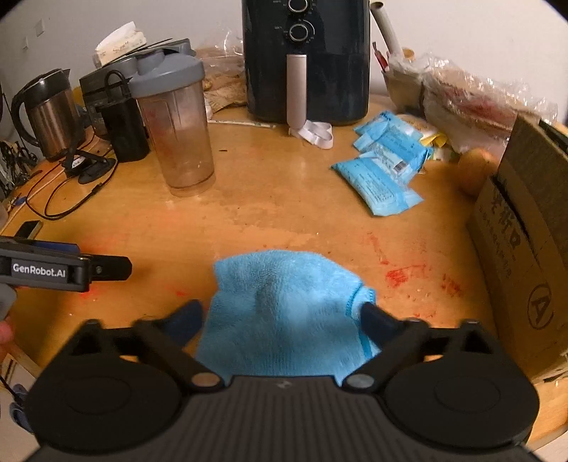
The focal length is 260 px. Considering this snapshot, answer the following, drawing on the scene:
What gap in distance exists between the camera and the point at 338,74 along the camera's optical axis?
418 millimetres

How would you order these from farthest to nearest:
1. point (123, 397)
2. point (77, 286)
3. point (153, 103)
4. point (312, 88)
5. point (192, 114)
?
point (312, 88) > point (192, 114) > point (153, 103) > point (77, 286) > point (123, 397)

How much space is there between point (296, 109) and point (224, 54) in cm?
44.0

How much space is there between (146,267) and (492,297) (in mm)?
389

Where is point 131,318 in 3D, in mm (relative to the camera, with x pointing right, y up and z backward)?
(-152, -79, -227)

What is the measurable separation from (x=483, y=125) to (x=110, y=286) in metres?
0.557

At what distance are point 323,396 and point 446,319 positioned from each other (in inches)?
8.86

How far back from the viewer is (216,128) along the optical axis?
52.6cm

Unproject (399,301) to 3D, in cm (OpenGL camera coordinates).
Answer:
(11.2, -6.0, -23.1)

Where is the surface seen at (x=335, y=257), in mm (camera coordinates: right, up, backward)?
(56, -18, -273)

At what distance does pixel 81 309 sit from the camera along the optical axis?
0.230 meters

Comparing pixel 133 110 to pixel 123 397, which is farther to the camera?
pixel 133 110

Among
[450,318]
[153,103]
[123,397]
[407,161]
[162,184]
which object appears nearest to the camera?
[123,397]

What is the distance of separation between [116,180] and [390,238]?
1.530 ft

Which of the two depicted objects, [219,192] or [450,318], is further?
[219,192]

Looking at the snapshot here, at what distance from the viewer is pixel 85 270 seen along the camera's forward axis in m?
0.121

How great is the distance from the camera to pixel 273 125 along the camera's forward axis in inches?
20.25

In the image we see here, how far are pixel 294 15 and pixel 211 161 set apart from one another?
0.997 feet

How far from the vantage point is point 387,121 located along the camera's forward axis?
0.415 metres

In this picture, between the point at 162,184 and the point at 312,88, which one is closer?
the point at 162,184

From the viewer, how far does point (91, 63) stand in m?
0.793

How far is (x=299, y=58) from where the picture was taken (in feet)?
1.174

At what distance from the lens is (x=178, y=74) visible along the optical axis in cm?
23.2
